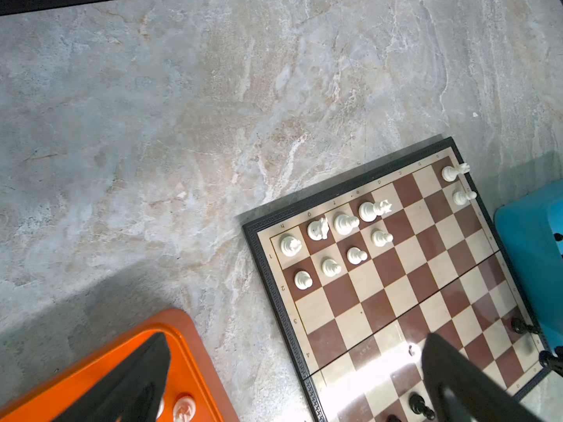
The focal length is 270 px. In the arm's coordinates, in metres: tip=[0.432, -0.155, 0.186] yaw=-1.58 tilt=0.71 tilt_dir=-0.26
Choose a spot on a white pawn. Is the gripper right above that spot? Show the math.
White pawn: at (450, 171)
Spot straight below the gripper: (254, 290)
Gap right in the picture ≈ 0.232 m
Gap up in the picture ≈ 0.124 m
Picture right, in the arm's axes = (cos(yaw), sin(yaw)) = (cos(-1.58), sin(-1.58)) = (-0.009, -1.000)
Picture up, in the arm's axes = (-sin(yaw), cos(yaw)) = (1.000, -0.009)
Move = gap right × picture right + gap up × picture up = 0.232 × (-0.009, -1.000) + 0.124 × (1.000, -0.009) = (0.122, -0.233) m
New position = tip + move = (0.432, -0.155) + (0.122, -0.233) = (0.554, -0.388) m
Length of the move = √(0.122² + (-0.233)²) = 0.263 m
Lined up (within 0.02 m)? 0.263 ≥ 0.02, so no
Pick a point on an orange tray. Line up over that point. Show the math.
Orange tray: at (204, 391)
Spot straight below the gripper: (254, 290)
Gap right in the picture ≈ -0.038 m
Gap up in the picture ≈ -0.057 m
Picture right, in the arm's axes = (cos(yaw), sin(yaw)) = (cos(-1.58), sin(-1.58)) = (-0.009, -1.000)
Picture up, in the arm's axes = (-sin(yaw), cos(yaw)) = (1.000, -0.009)
Move = gap right × picture right + gap up × picture up = -0.038 × (-0.009, -1.000) + (-0.057) × (1.000, -0.009) = (-0.057, 0.039) m
New position = tip + move = (0.432, -0.155) + (-0.057, 0.039) = (0.375, -0.116) m
Length of the move = √((-0.057)² + 0.039²) = 0.069 m
Already lined up (within 0.02 m)? 0.069 ≥ 0.02, so no
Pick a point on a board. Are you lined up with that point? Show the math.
Board: at (434, 282)
Spot straight below the gripper: (254, 290)
Gap right in the picture ≈ 0.199 m
Gap up in the picture ≈ 0.003 m
Picture right, in the arm's axes = (cos(yaw), sin(yaw)) = (cos(-1.58), sin(-1.58)) = (-0.009, -1.000)
Picture up, in the arm's axes = (-sin(yaw), cos(yaw)) = (1.000, -0.009)
Move = gap right × picture right + gap up × picture up = 0.199 × (-0.009, -1.000) + 0.003 × (1.000, -0.009) = (0.001, -0.199) m
New position = tip + move = (0.432, -0.155) + (0.001, -0.199) = (0.433, -0.354) m
Length of the move = √(0.001² + (-0.199)²) = 0.199 m
Lined up (within 0.02 m)? 0.199 ≥ 0.02, so no
